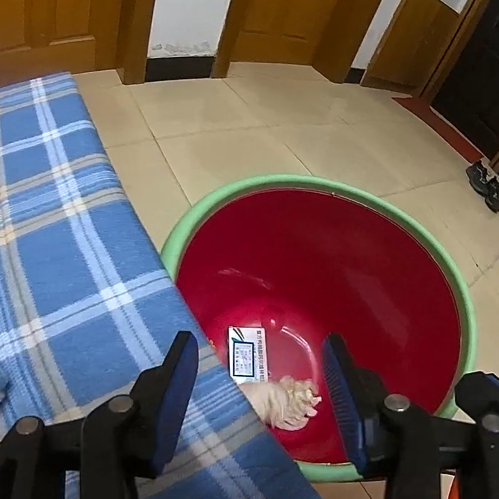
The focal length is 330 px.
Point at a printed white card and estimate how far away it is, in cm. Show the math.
Position in the image: (244, 352)
Edges: (227, 355), (266, 353)
Apparent span = sqrt((266 - 227)^2 + (355 - 353)^2) = 39 px
Physical span ≈ 5.0 cm
Distance = focal length * physical span / apparent span = 330 * 5.0 / 39 = 42.3 cm
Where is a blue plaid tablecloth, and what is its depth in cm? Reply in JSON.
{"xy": [52, 233], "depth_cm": 16.1}
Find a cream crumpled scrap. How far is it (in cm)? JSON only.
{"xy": [290, 401], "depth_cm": 37.2}
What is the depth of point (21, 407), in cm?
10.7
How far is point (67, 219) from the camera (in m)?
0.169
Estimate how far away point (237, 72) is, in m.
1.622
